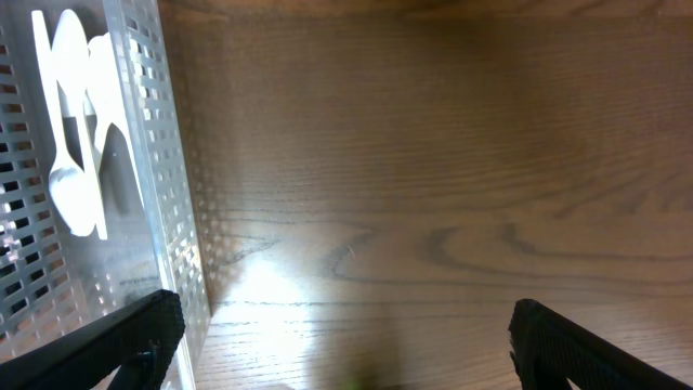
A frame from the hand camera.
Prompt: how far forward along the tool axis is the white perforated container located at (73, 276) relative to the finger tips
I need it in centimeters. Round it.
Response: 16 centimeters forward.

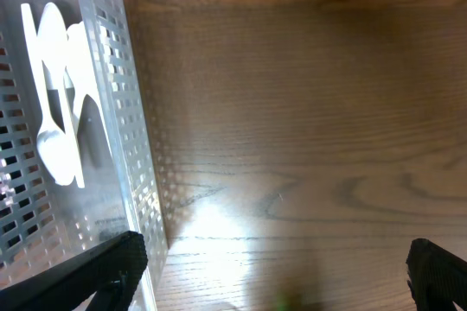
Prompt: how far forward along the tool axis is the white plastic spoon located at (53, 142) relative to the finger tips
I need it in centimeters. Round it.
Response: 17 centimeters forward.

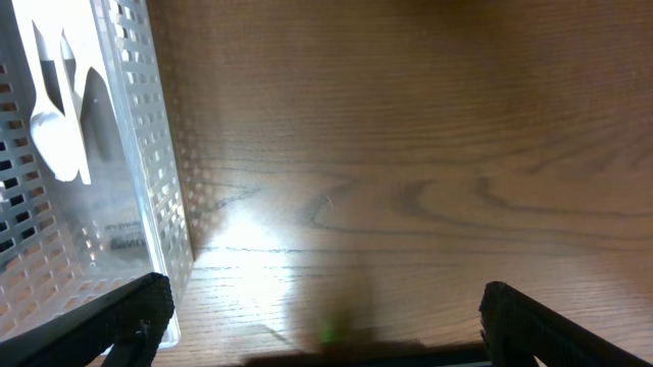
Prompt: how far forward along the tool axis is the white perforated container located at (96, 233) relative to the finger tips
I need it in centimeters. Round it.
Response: 17 centimeters forward.

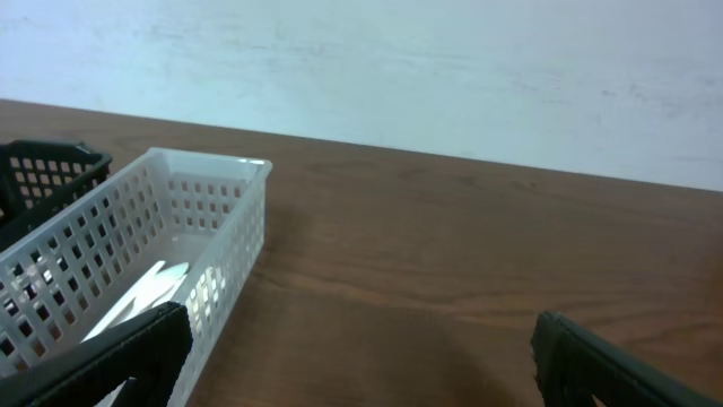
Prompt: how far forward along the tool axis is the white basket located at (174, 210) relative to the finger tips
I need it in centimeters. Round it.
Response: 26 centimeters forward.

